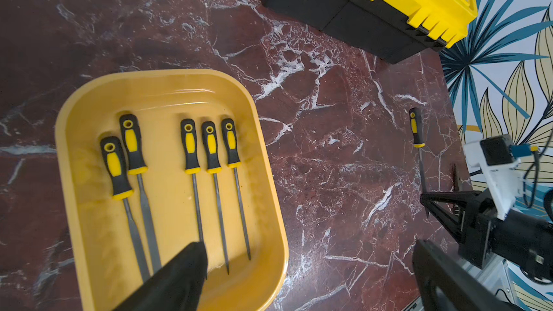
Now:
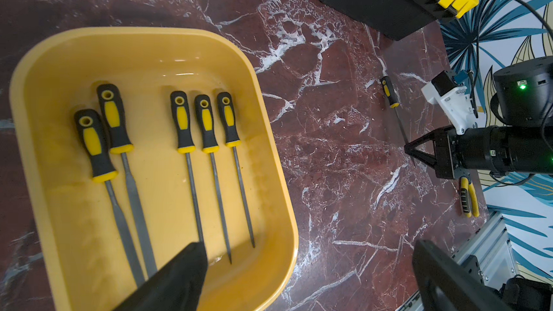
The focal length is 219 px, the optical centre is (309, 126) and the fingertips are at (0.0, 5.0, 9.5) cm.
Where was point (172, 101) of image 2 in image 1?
[182, 128]
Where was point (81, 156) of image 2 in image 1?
[105, 177]
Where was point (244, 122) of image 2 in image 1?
[245, 145]
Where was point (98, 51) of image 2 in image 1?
[123, 89]
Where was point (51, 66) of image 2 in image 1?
[86, 104]
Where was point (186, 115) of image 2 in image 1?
[193, 140]
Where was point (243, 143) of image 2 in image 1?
[243, 164]
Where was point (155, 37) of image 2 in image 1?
[170, 77]
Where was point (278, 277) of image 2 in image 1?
[270, 287]
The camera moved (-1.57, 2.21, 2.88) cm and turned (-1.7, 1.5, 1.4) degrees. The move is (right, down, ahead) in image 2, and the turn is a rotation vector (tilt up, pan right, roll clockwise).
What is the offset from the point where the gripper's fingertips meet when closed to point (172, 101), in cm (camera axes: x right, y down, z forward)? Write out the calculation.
In image 1: (182, 128)
Lens distortion: small, but non-square pixels can throw off triangulation
Depth ≈ 22.3 cm
Right of the camera ≈ -13.9 cm
Down from the camera ≈ -2.4 cm
Offset = (right, down, depth) − fingertips = (-13.9, -2.4, 22.3) − (0.0, 5.0, 9.5) = (-13.9, -7.4, 12.8) cm
Between the fingers? no
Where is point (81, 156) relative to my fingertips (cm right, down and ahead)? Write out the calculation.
In image 1: (105, 177)
Lens distortion: small, but non-square pixels can throw off triangulation
Depth ≈ 18.7 cm
Right of the camera ≈ -19.5 cm
Down from the camera ≈ 2.4 cm
Offset = (right, down, depth) − fingertips = (-19.5, 2.4, 18.7) − (0.0, 5.0, 9.5) = (-19.5, -2.6, 9.2) cm
Between the fingers? no
